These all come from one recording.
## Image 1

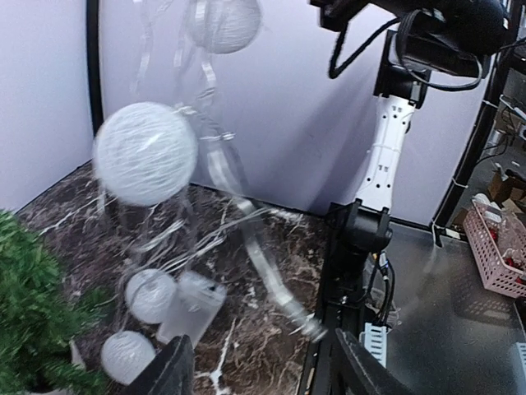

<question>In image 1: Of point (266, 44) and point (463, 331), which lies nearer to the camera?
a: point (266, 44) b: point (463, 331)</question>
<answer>b: point (463, 331)</answer>
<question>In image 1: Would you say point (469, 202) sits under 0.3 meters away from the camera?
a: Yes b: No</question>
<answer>b: No</answer>
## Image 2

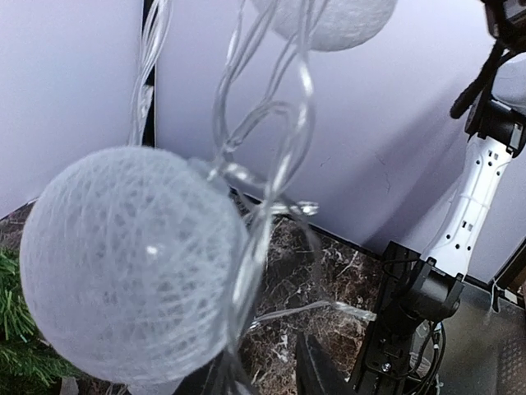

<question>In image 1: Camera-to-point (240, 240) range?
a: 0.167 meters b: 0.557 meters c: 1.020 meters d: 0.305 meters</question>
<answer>b: 0.557 meters</answer>
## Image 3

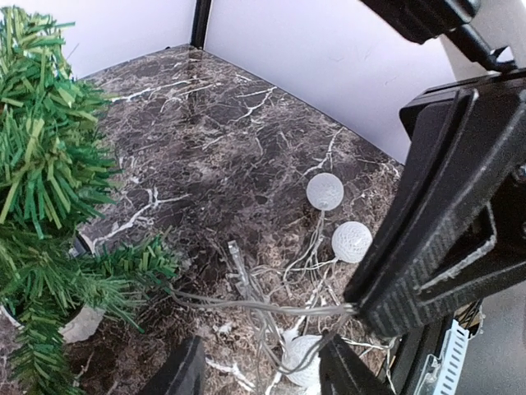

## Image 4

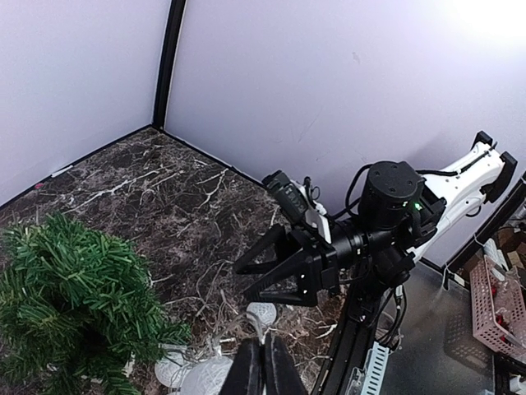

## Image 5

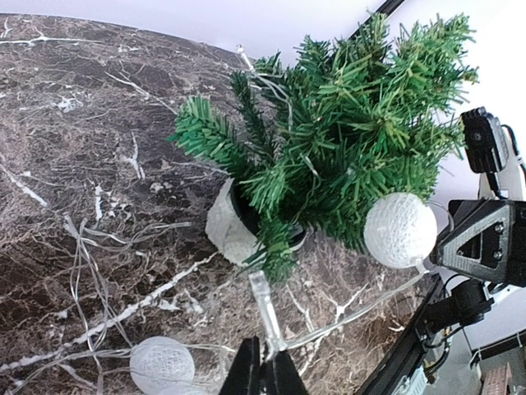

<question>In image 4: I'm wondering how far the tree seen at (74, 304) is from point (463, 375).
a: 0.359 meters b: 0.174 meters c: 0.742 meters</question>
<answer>c: 0.742 meters</answer>
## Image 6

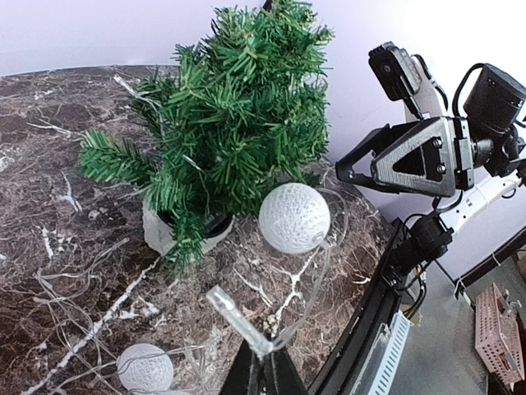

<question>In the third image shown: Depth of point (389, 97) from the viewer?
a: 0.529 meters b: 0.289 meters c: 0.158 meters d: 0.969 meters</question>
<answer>a: 0.529 meters</answer>
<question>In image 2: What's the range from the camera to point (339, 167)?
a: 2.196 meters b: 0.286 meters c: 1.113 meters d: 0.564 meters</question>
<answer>d: 0.564 meters</answer>
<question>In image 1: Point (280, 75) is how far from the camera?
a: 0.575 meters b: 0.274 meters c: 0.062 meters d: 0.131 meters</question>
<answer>a: 0.575 meters</answer>
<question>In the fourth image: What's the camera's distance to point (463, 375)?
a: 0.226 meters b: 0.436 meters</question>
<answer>b: 0.436 meters</answer>
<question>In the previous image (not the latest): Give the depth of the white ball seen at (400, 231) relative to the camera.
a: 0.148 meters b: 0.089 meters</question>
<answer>a: 0.148 meters</answer>
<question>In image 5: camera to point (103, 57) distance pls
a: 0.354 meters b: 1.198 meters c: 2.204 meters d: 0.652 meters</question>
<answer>a: 0.354 meters</answer>
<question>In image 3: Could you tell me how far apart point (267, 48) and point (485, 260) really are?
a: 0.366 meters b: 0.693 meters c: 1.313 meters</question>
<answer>b: 0.693 meters</answer>
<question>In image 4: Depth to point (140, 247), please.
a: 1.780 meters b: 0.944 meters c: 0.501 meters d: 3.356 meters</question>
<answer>c: 0.501 meters</answer>
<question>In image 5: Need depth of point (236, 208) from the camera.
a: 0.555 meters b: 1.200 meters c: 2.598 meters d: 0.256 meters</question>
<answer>d: 0.256 meters</answer>
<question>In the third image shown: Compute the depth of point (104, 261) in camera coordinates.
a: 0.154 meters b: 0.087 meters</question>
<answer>a: 0.154 meters</answer>
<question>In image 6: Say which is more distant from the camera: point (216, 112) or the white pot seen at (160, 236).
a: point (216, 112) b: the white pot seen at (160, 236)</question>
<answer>b: the white pot seen at (160, 236)</answer>
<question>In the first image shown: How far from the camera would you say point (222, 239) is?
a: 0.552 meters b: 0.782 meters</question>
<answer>a: 0.552 meters</answer>
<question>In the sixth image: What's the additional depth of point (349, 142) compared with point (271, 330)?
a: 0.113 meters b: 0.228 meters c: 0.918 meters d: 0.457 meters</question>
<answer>d: 0.457 meters</answer>
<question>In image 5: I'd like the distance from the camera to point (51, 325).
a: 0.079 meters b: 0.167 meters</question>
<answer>b: 0.167 meters</answer>
